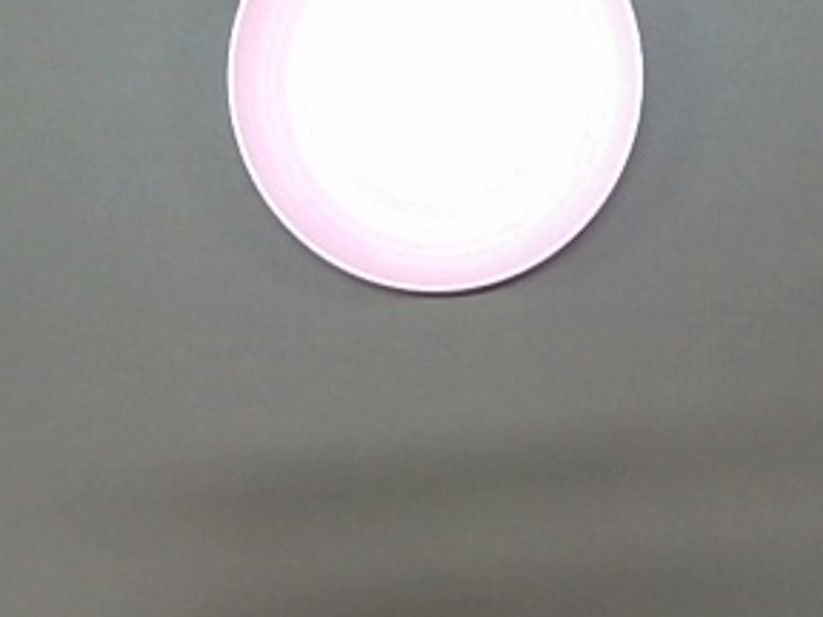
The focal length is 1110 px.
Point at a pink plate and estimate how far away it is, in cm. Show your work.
Location: (435, 75)
Endpoints: (227, 77), (644, 77)
Span in the image = 644 - 227 = 417 px
Real span: about 19.9 cm
Depth = focal length * real span / span in the image = 1110 * 19.9 / 417 = 53.0 cm
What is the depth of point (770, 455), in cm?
57.7
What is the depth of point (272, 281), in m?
0.569
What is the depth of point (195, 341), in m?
0.576
